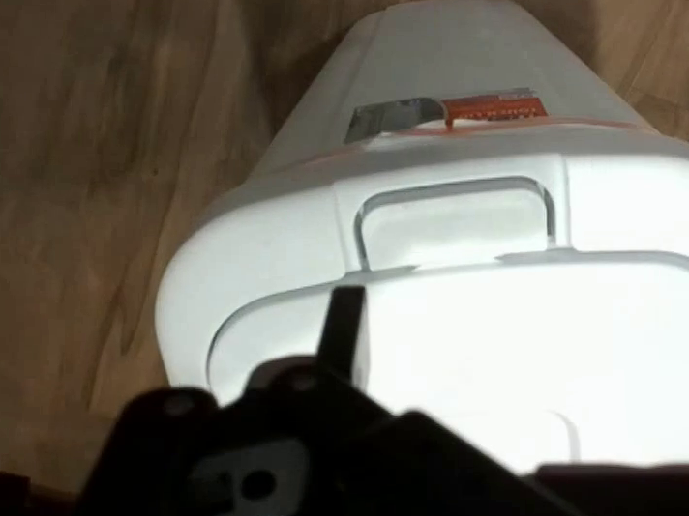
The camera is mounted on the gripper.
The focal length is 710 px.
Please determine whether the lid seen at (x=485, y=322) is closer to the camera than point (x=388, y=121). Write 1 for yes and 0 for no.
1
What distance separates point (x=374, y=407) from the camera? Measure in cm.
11.0 cm
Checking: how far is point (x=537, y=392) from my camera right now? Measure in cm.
35.6 cm
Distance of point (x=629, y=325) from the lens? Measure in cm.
32.7 cm
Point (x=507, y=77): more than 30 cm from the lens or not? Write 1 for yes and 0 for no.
1
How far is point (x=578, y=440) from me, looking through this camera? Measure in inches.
14.6 in
